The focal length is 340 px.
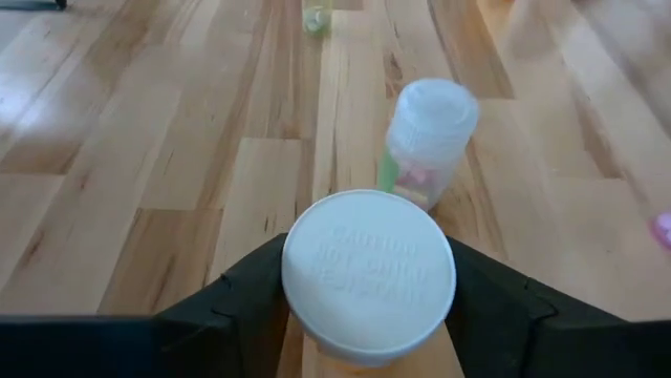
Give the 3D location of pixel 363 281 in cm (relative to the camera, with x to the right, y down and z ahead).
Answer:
(0.6, 2.2, 8.4)

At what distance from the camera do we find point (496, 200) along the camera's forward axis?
179 mm

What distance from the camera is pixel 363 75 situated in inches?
9.13

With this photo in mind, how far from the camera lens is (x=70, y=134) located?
0.194m

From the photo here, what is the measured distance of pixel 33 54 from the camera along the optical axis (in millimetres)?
234

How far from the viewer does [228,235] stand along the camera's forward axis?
16.3 centimetres

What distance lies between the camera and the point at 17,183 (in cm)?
17.5

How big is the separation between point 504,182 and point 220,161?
15.7cm

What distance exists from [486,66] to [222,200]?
203 mm

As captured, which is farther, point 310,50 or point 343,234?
point 310,50

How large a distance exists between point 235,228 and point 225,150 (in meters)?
0.050

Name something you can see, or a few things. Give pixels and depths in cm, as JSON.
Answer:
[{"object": "white-capped bottle", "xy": [370, 275], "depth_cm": 8.5}, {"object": "pale green bottle", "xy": [425, 147], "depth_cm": 13.0}]

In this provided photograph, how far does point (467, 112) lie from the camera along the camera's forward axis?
0.128 m

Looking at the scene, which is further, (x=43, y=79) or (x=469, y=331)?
(x=43, y=79)

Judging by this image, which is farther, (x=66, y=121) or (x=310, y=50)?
(x=310, y=50)

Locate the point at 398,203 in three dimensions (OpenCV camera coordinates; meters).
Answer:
(0.017, 0.003, 0.096)

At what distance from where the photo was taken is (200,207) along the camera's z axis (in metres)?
0.171

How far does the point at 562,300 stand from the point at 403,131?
8.3 cm
